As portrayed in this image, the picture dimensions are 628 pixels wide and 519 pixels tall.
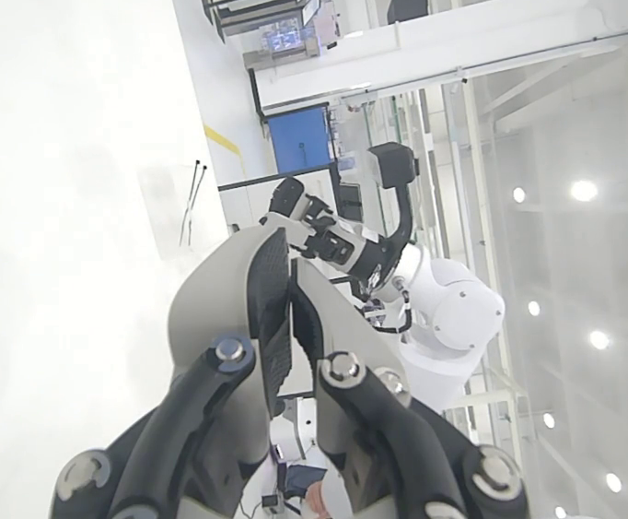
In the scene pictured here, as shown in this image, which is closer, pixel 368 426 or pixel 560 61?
pixel 368 426

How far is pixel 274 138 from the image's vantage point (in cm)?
483.7

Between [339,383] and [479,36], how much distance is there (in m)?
3.952

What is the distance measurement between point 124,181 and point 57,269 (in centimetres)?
14.0

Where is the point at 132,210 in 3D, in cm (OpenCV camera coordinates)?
(-17.0, -4.5, 37.7)

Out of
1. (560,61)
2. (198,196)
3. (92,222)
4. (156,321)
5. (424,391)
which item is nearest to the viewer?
(92,222)

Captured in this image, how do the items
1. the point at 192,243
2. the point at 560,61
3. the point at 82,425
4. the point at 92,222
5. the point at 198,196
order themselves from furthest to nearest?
the point at 560,61 → the point at 198,196 → the point at 192,243 → the point at 92,222 → the point at 82,425

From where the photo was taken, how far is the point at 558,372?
13.951 ft

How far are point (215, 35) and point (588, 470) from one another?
16.857ft

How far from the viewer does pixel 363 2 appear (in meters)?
4.650

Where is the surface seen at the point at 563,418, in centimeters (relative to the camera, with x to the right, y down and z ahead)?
(246.6, 157.3, 429.1)

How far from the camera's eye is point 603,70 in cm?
327.8

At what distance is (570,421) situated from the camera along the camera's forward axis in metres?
4.212

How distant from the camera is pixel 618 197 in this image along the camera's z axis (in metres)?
3.337

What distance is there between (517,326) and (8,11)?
5156mm

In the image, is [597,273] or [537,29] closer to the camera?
[537,29]

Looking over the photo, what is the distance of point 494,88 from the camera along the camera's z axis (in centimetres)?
442.4

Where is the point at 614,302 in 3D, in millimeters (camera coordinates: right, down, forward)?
(2433, 348, 3528)

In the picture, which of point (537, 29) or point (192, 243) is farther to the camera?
point (537, 29)

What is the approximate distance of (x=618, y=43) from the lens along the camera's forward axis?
9.800 feet

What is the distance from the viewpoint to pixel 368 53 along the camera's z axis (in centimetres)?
391.1

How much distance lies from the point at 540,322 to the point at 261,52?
3958 mm

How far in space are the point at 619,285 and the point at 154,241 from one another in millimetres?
3998
